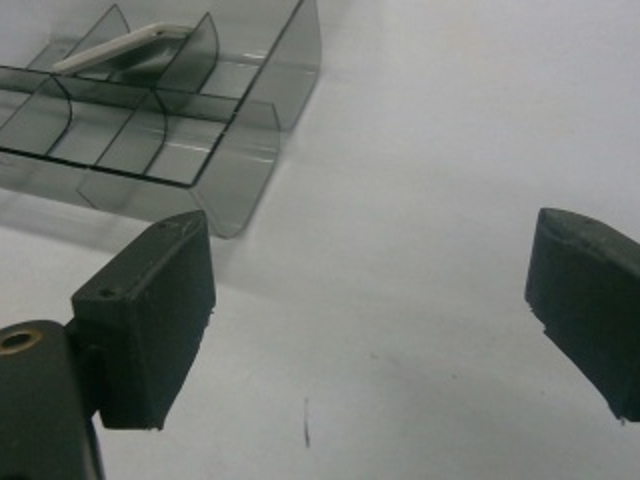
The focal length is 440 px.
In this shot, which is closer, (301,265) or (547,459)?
(547,459)

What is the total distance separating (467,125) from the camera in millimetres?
201

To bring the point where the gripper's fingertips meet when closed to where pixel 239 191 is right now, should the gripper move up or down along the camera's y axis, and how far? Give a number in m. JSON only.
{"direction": "up", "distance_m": 0.026}

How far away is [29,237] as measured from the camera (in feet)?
0.66

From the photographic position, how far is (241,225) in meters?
0.18

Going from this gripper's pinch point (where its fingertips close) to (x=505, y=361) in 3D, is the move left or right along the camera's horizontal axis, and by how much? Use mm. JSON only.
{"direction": "right", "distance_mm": 50}

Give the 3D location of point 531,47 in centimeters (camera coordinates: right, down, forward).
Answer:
(11.1, -10.1, 22.2)

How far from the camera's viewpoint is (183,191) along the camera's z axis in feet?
0.47

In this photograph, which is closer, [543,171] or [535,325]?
[535,325]

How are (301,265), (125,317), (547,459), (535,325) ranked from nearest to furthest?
(125,317) < (547,459) < (535,325) < (301,265)

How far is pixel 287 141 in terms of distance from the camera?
209mm

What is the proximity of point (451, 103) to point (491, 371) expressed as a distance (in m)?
0.13

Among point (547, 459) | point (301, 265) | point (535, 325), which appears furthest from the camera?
point (301, 265)

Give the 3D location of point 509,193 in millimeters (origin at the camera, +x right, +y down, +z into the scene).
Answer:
(80, -20, 179)

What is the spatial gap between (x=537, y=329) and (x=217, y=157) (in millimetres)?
127

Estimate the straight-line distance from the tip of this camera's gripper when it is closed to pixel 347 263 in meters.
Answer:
0.06

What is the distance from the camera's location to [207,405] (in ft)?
0.50

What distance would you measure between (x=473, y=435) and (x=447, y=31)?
0.20 m

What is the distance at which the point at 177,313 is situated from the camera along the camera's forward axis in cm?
8.1

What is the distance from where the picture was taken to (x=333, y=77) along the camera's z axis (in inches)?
9.00

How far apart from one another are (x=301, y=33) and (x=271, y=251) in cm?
9.9

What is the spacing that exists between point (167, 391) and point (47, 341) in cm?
2.1

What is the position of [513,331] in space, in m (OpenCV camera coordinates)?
(0.068, 0.032, 0.151)

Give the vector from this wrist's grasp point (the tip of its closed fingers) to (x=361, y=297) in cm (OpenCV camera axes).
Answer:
(0.2, 1.5, 5.3)

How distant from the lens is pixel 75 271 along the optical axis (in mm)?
187

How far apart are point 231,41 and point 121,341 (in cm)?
21.2

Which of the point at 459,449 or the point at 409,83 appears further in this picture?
the point at 409,83
